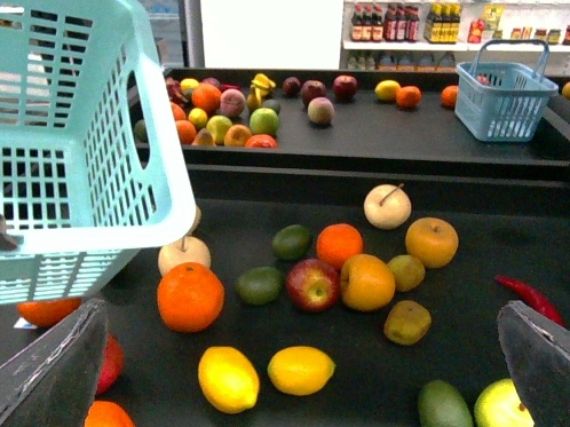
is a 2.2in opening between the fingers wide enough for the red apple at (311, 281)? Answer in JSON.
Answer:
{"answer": false}
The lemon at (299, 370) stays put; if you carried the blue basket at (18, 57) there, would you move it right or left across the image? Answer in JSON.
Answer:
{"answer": "right"}
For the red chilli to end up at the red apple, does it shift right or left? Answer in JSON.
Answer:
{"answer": "left"}
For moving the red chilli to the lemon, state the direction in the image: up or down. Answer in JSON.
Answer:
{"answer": "down"}
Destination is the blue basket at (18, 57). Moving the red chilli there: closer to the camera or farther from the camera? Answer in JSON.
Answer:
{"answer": "closer"}
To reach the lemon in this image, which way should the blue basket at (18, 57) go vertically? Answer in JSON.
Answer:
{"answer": "down"}
